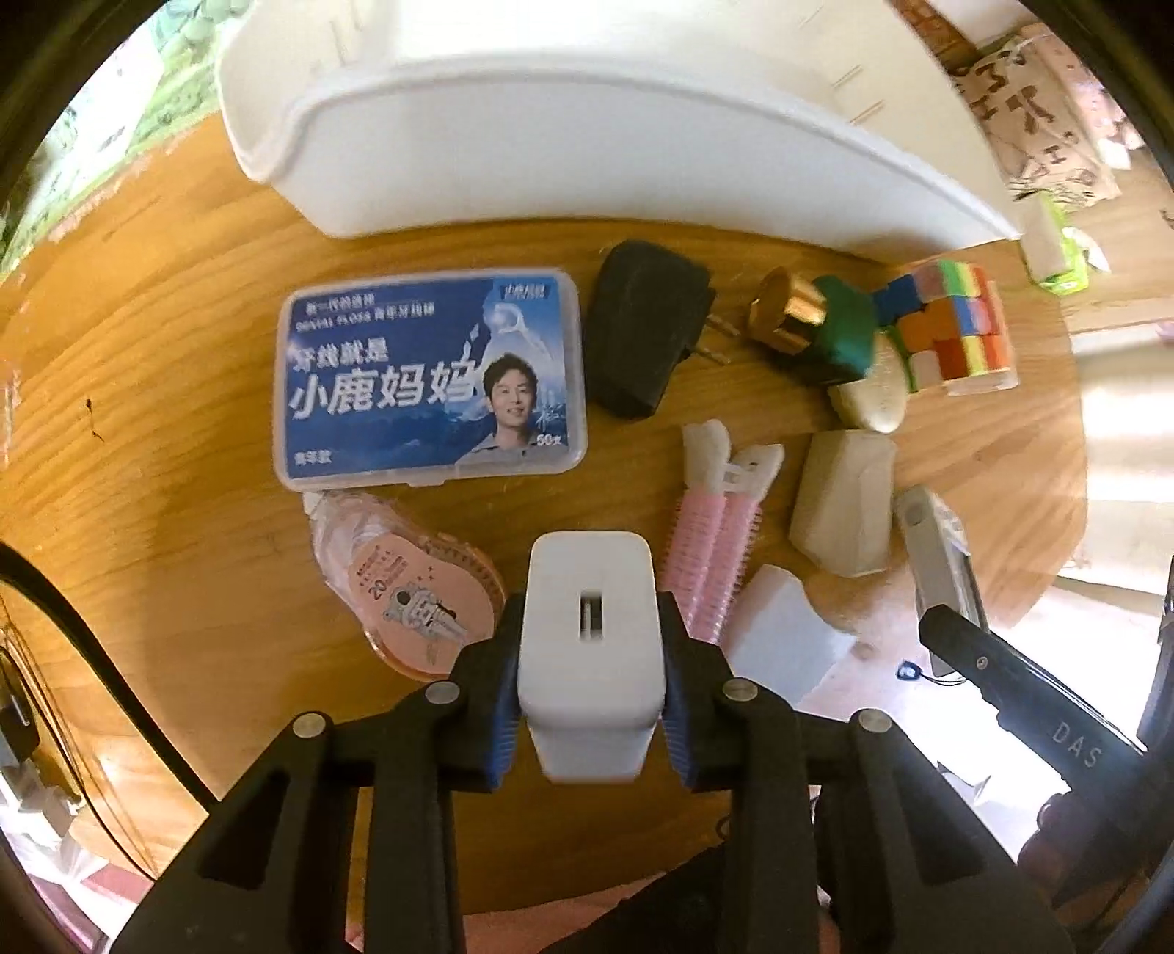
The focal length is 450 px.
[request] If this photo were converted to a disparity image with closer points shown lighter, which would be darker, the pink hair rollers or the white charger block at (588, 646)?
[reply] the pink hair rollers
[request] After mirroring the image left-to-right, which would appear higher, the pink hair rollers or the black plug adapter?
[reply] the black plug adapter
